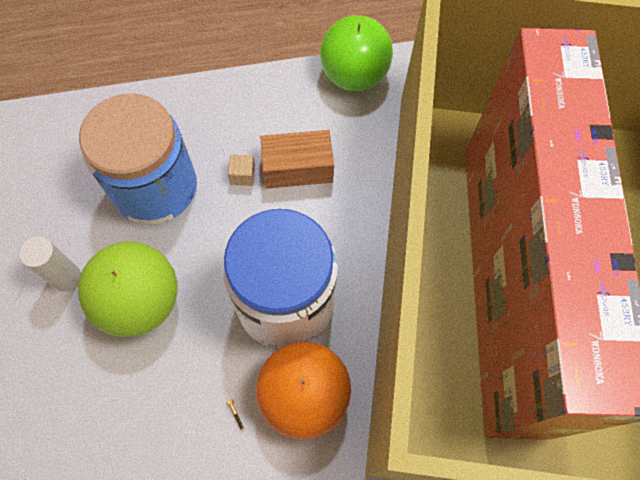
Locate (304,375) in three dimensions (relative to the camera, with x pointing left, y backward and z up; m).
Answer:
(0.012, -0.474, -0.105)

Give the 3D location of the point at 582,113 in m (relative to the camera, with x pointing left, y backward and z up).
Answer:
(-0.184, -0.430, 0.089)

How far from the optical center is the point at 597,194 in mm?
406

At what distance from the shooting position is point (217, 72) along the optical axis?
666 mm

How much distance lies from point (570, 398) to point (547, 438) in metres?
0.178

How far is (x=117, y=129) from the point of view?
0.516 meters

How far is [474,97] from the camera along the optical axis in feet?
2.039

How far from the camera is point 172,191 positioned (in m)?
0.555

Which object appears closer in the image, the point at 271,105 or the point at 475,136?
the point at 475,136

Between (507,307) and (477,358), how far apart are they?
96 millimetres

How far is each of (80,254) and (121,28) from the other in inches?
44.16

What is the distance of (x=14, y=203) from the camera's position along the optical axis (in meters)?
0.605

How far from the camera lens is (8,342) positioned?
553 mm

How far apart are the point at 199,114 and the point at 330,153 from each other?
15.7 centimetres

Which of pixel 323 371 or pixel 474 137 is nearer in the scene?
pixel 323 371

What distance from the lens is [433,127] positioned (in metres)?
0.639
